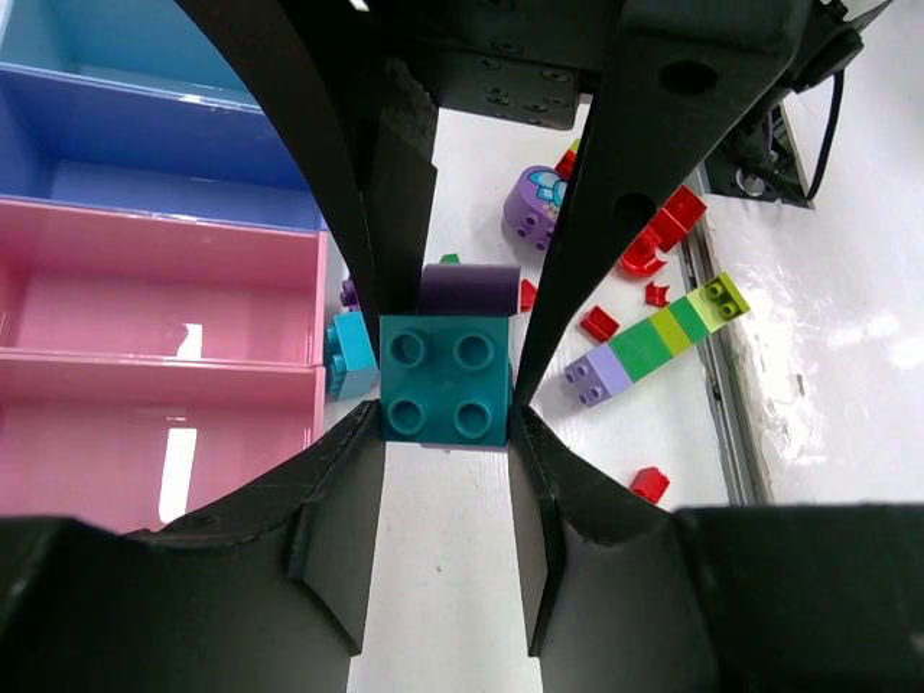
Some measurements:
Does the teal-on-green lego at column 443, row 364 fit in 10 mm of space side to side? Answer: no
